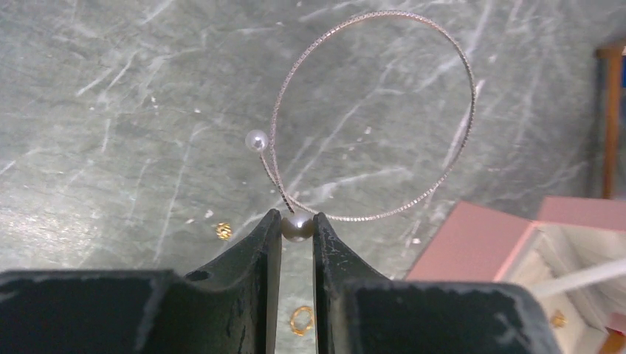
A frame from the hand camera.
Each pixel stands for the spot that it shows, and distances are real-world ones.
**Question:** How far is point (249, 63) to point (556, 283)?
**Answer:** About 27.4 cm

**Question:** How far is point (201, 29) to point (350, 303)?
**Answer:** About 21.4 cm

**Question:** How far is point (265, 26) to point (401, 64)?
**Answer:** About 12.2 cm

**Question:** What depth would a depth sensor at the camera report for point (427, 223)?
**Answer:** About 32.4 cm

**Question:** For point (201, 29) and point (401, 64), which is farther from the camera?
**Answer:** Point (401, 64)

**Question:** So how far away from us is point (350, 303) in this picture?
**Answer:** About 3.6 cm

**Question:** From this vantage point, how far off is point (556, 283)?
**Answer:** About 23.3 cm

